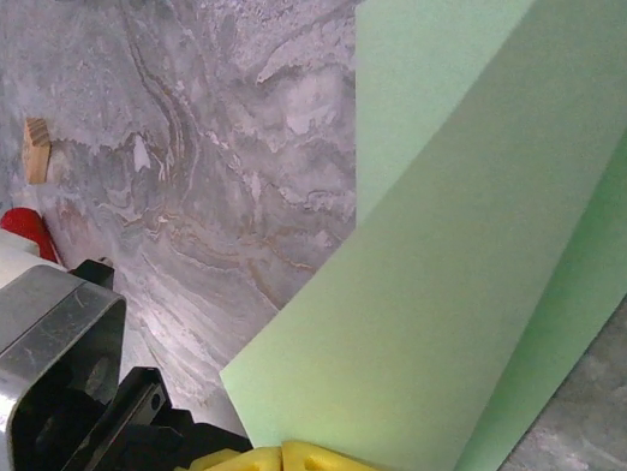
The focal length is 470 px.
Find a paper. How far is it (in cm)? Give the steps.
Pixel: (616, 237)
Edge pixels: (551, 281), (612, 312)
Size in pixels = sqrt((612 - 551)**2 + (312 - 281)**2) = 68 px
True size ~ 1.1 cm
Distance from the camera = focal length * true size / size in pixels = 470 * 1.1 / 68 = 7.6 cm
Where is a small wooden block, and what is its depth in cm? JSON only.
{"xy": [37, 147], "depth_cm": 39.3}
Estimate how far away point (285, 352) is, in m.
0.087
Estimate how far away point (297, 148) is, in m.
0.138
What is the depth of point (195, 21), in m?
0.171
